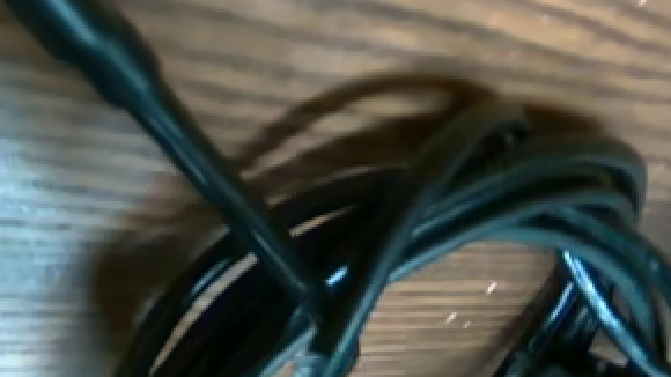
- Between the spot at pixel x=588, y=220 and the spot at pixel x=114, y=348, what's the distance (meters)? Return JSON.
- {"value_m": 0.083}
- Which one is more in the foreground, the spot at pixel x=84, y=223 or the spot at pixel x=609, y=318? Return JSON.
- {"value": "spot at pixel x=84, y=223"}
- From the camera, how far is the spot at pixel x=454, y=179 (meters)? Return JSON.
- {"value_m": 0.112}
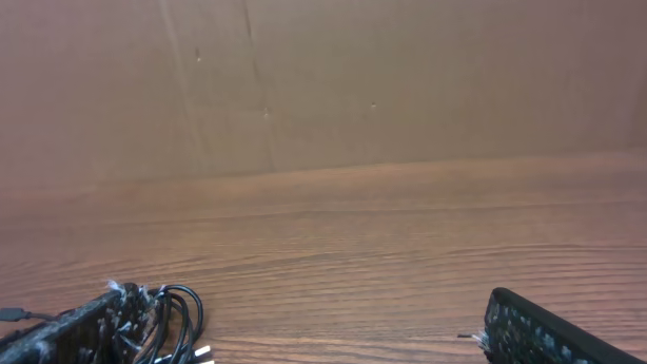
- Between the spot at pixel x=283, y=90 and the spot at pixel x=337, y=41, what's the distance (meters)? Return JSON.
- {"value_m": 0.120}
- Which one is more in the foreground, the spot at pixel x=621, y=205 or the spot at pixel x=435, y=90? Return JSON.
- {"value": "spot at pixel x=621, y=205"}
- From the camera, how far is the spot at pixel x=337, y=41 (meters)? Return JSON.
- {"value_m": 0.542}
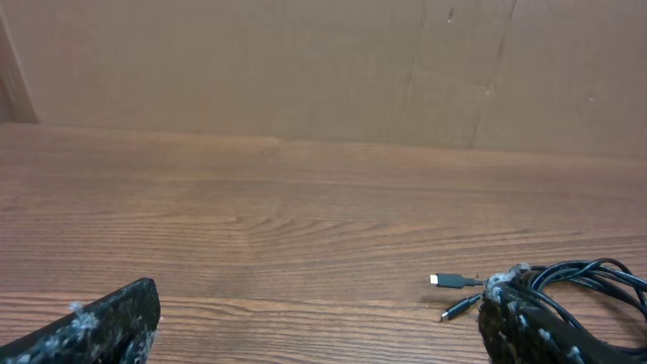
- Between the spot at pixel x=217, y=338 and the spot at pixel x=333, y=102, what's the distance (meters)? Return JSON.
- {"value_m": 0.432}
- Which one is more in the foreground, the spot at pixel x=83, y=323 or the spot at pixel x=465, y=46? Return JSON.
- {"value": "spot at pixel x=83, y=323"}
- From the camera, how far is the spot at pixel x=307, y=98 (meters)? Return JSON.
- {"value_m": 0.581}
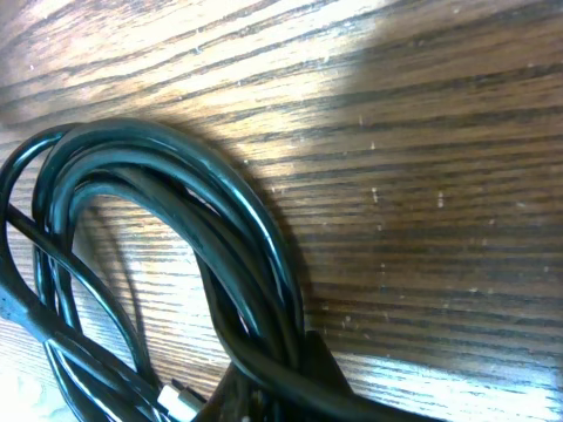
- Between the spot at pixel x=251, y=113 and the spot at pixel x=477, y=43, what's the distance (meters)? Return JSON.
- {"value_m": 0.047}
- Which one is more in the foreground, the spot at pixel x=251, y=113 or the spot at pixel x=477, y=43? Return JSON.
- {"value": "spot at pixel x=477, y=43"}
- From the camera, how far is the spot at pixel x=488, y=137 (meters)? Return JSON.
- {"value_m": 0.063}
